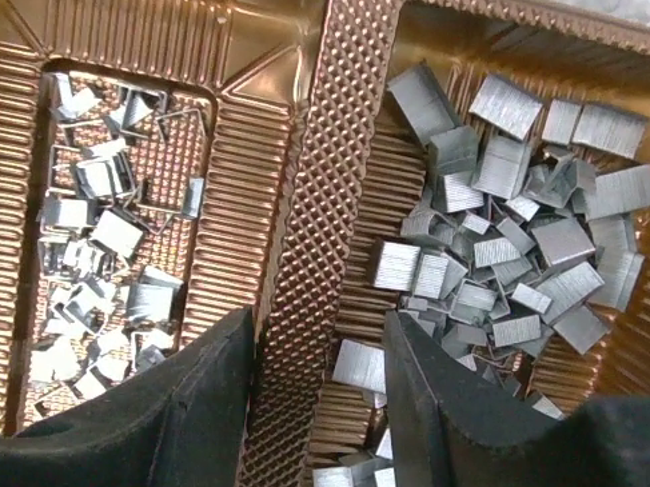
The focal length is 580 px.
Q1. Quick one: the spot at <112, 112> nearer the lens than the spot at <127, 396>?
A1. No.

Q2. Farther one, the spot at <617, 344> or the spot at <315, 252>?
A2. The spot at <617, 344>.

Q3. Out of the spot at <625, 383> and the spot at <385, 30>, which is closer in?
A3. The spot at <385, 30>.

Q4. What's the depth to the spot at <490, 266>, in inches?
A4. ~6.7 inches.

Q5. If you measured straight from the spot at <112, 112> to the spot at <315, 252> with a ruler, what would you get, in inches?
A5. ~3.0 inches.

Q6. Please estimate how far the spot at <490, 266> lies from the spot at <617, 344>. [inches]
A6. ~1.9 inches.

